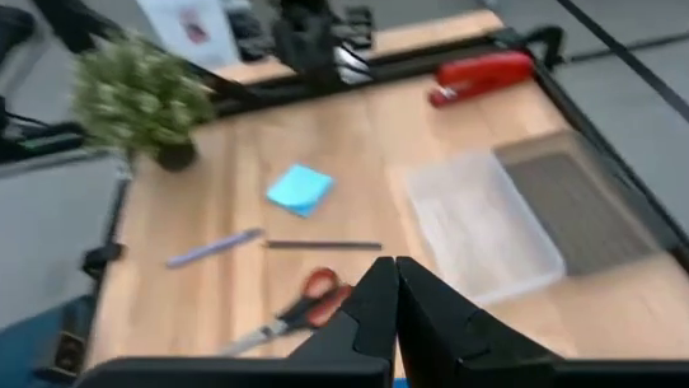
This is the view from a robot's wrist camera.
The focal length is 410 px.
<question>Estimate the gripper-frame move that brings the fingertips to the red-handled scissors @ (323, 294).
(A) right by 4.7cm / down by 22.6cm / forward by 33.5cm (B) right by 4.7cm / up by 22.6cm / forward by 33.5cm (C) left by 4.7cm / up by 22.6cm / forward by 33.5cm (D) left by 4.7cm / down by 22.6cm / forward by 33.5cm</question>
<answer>D</answer>
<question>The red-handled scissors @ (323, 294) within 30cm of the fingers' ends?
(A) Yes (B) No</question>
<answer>B</answer>
